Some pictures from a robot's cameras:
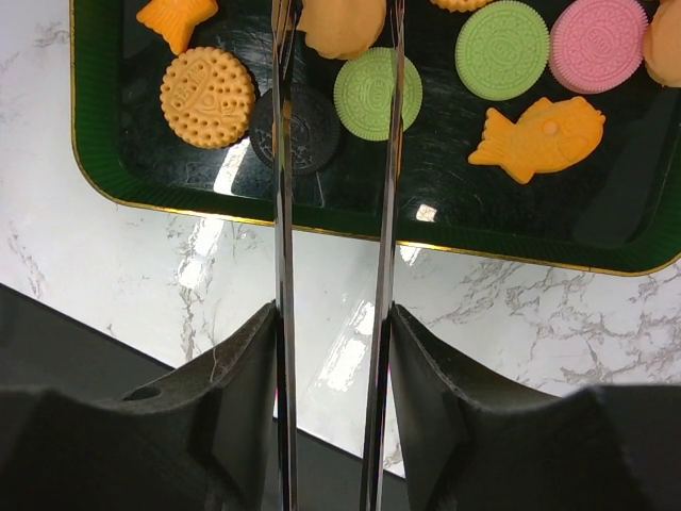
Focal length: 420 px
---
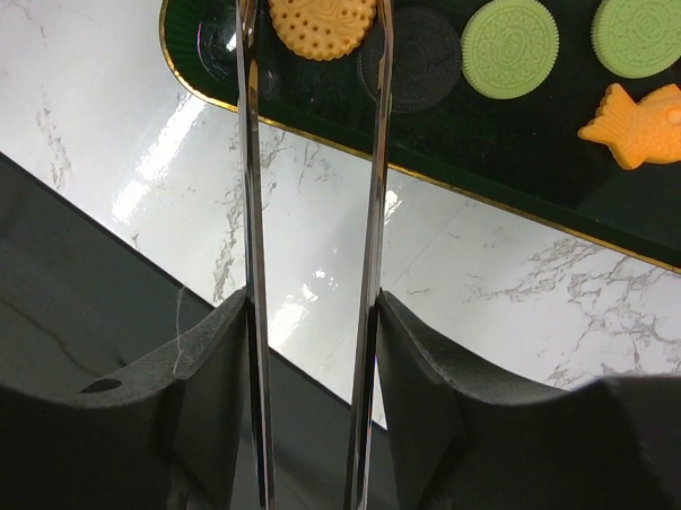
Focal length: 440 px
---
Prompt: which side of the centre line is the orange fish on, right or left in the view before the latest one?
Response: Right

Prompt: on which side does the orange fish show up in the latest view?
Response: Right

